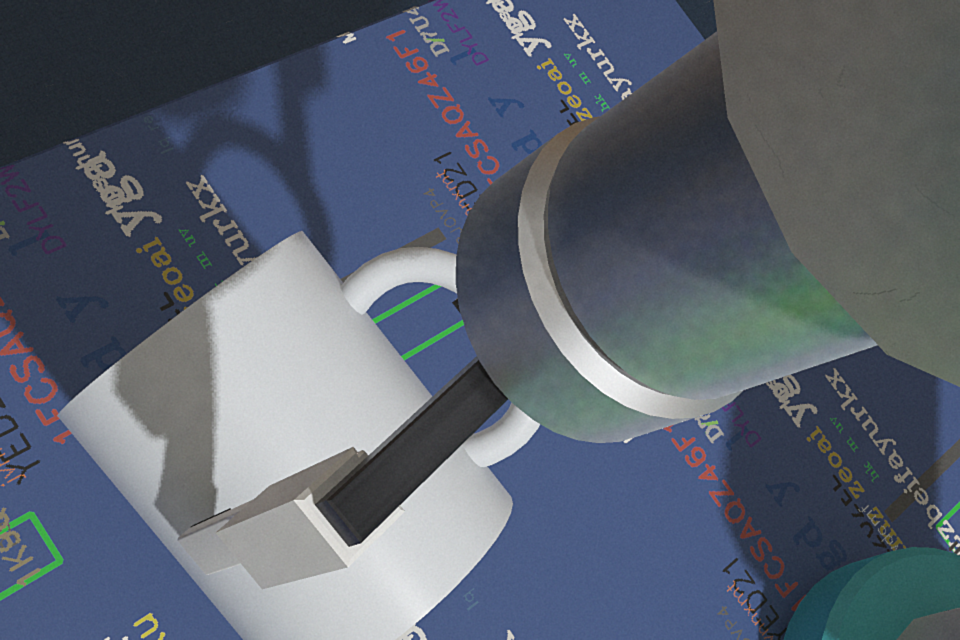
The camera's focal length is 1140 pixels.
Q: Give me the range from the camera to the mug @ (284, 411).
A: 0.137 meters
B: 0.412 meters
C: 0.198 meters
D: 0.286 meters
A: D: 0.286 meters
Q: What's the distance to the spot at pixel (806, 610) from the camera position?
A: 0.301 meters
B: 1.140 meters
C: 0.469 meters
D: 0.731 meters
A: C: 0.469 meters
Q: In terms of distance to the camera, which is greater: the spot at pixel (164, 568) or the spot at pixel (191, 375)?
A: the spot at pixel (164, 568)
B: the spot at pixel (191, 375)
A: A: the spot at pixel (164, 568)
